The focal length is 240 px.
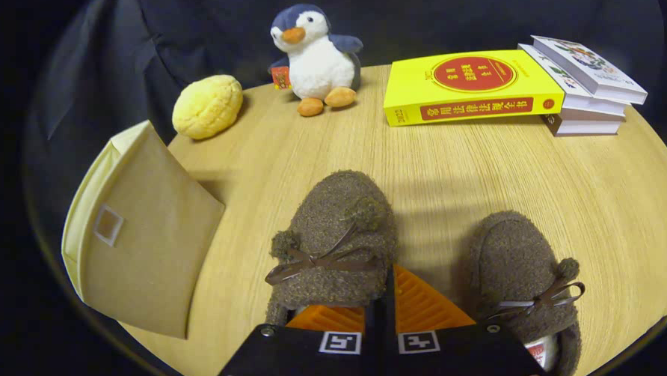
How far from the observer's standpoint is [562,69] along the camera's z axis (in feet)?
0.720

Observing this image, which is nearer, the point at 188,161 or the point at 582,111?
the point at 582,111

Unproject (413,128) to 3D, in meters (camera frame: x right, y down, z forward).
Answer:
(0.109, -0.095, 0.319)

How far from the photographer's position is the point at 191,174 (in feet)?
1.375

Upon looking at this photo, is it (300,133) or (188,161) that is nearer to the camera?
(300,133)

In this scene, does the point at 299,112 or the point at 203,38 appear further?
the point at 203,38

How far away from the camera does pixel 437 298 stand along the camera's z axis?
0.323ft

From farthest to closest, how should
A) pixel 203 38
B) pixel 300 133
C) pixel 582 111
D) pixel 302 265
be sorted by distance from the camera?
pixel 203 38, pixel 300 133, pixel 582 111, pixel 302 265

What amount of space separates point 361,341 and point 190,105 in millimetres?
502

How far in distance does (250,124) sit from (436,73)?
360 mm

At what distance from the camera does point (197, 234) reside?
279 mm

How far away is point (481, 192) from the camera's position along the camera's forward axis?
0.753ft

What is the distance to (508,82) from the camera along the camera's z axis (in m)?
0.242

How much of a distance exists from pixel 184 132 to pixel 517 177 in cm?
58.2

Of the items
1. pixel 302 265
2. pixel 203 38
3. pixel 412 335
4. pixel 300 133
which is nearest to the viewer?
pixel 412 335

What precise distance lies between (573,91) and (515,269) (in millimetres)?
299

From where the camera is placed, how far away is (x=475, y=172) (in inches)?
9.65

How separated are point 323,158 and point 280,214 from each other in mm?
106

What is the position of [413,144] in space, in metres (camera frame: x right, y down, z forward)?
(0.102, -0.064, 0.301)

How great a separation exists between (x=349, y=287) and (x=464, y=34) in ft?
1.971

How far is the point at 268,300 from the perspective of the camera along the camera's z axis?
0.231 metres

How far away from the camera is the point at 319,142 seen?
36.0cm

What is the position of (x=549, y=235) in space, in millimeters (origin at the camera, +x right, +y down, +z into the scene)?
(210, 63, 172)
